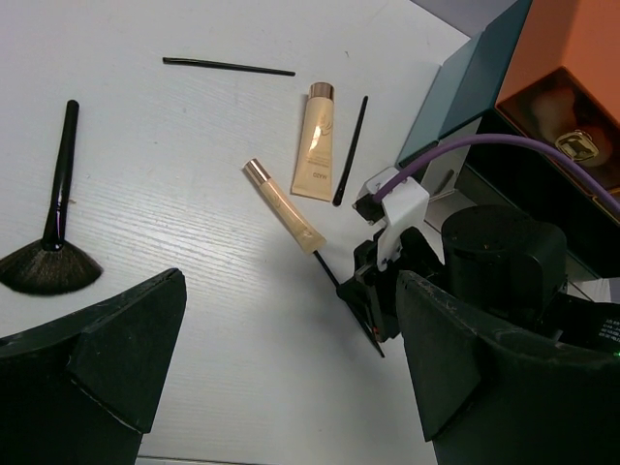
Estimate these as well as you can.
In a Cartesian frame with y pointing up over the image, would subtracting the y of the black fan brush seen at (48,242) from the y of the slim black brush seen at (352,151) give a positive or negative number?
Positive
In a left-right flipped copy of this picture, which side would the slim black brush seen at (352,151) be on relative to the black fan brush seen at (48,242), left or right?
Left
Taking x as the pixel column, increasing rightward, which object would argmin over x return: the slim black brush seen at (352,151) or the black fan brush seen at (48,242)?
The black fan brush
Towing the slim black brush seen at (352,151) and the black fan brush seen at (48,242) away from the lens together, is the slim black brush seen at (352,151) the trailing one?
No
